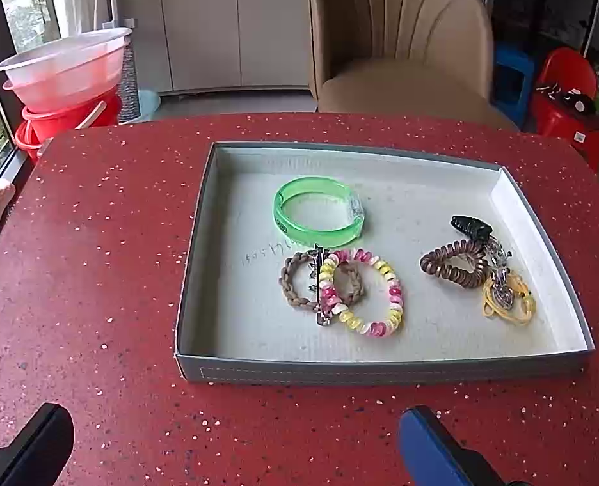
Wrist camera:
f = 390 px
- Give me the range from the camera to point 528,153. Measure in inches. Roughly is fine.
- 19 in.
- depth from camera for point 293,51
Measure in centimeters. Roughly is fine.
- 153 cm.
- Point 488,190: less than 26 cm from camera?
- No.
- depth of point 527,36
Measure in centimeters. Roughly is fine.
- 168 cm.
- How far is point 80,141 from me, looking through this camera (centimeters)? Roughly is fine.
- 41 cm.
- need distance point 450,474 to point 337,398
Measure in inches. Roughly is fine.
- 6 in.
